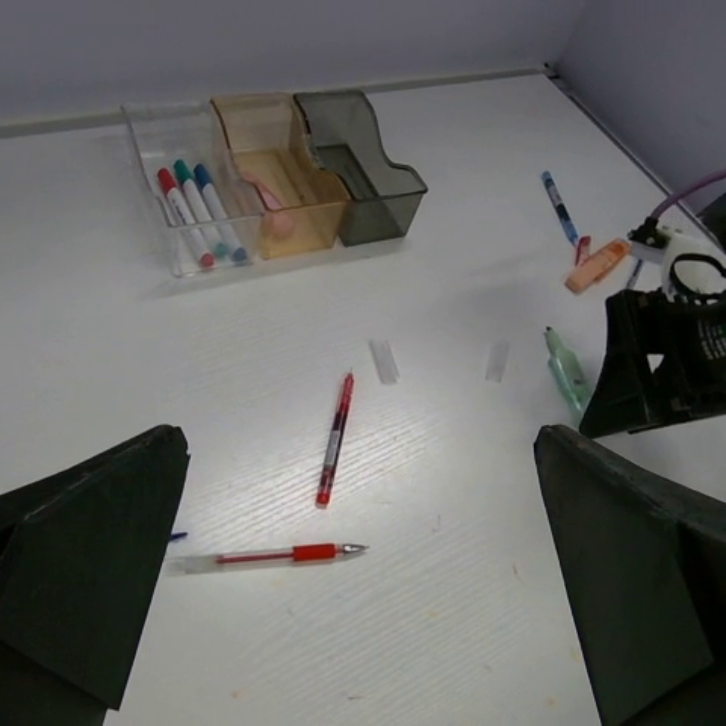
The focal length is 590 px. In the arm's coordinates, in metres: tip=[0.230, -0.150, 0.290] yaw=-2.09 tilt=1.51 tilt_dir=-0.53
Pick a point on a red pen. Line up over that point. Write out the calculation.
Red pen: pixel (339, 424)
Going straight down, the gripper lands at: (270, 649)
Gap right in the image ≈ 0.035 m
Gap up in the image ≈ 0.164 m
Image right, in the arm's axes = (cos(yaw), sin(yaw)) = (cos(-2.09), sin(-2.09)) = (-0.496, -0.868)
Image up, in the arm's axes = (-sin(yaw), cos(yaw)) = (0.868, -0.496)
Move = gap right × image right + gap up × image up = 0.035 × (-0.496, -0.868) + 0.164 × (0.868, -0.496) = (0.125, -0.112) m
Goal = tip + move = (0.230, -0.150) + (0.125, -0.112) = (0.355, -0.262) m
Distance to move = √(0.125² + (-0.112)²) = 0.168 m
Already lined up (within 0.02 m)? 0.168 ≥ 0.02, so no
